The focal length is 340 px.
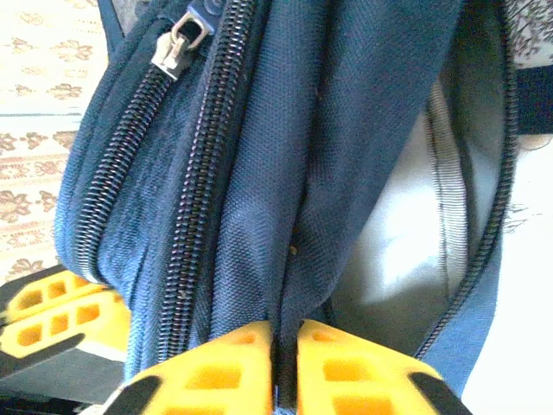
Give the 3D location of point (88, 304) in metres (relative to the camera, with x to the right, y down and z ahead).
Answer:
(-0.086, 0.044, 0.151)

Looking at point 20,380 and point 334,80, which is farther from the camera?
point 20,380

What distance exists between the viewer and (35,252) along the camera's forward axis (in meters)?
0.671

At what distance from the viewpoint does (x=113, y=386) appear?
0.541 feet

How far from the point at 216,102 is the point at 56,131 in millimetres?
828

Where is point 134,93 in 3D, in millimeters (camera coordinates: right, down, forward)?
(-42, -33, 98)

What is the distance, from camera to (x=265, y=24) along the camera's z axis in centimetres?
8.4

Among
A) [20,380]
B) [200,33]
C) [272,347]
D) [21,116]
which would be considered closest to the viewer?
[272,347]

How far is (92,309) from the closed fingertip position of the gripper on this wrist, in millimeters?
105

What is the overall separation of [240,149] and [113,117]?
0.041 meters

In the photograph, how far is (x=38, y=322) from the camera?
14.6 cm

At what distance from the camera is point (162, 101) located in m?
0.101

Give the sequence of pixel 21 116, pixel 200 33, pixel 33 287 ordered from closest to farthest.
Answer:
pixel 200 33
pixel 33 287
pixel 21 116

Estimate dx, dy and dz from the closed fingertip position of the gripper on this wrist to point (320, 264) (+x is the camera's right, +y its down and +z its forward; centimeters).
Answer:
(1.0, -2.1, -0.5)

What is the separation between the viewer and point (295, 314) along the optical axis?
8.3 cm

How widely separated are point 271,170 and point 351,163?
0.021 metres

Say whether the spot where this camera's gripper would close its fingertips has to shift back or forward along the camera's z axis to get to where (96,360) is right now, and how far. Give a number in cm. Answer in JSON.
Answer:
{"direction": "forward", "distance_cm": 5.5}

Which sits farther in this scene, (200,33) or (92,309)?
(92,309)

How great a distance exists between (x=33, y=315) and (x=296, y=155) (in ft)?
0.480

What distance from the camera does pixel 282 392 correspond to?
0.079m

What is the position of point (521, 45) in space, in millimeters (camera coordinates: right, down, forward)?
(92, -61, 127)

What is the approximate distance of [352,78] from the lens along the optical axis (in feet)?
0.272

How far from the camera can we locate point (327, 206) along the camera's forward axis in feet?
0.286

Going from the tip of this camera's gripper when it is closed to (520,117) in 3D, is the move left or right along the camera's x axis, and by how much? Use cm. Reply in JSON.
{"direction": "right", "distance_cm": 9.2}

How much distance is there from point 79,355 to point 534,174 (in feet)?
0.658

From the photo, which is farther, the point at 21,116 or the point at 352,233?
the point at 21,116

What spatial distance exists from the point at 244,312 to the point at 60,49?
0.662m
